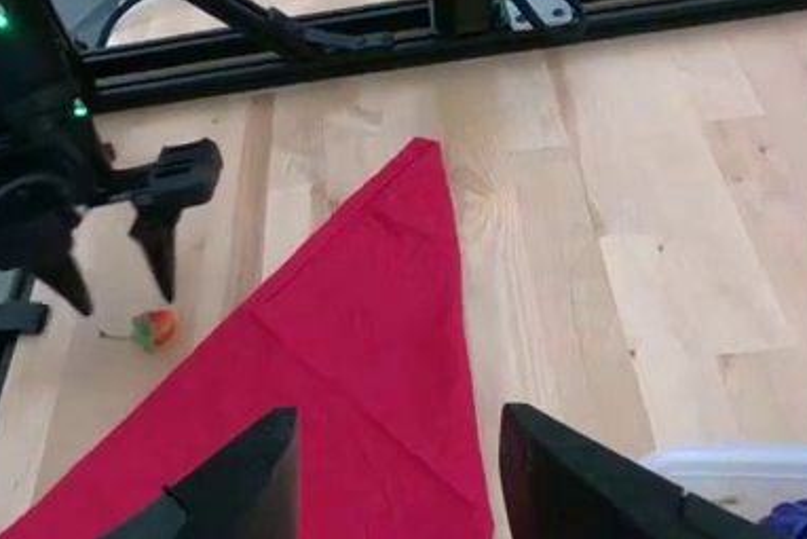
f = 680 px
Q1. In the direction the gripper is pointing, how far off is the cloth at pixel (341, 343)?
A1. ~12.4 inches

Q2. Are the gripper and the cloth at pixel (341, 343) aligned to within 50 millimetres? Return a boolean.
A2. false

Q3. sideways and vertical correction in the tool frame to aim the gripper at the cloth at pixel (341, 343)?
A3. left by 0.2 inches, down by 4.6 inches

